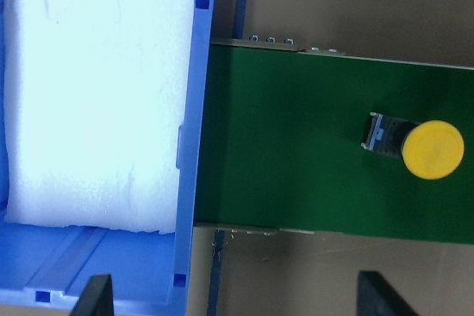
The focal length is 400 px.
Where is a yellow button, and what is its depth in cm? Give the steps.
Position in the image: (433, 152)
Edge pixels: (411, 172), (455, 128)
Apparent size = sqrt((455 - 411)^2 + (172 - 128)^2) = 62 px
True size ≈ 4.1 cm
Distance = focal length * true size / apparent size = 400 * 4.1 / 62 = 26.5 cm
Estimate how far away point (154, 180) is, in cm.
38.3
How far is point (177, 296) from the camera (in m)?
0.288
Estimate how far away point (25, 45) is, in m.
0.367
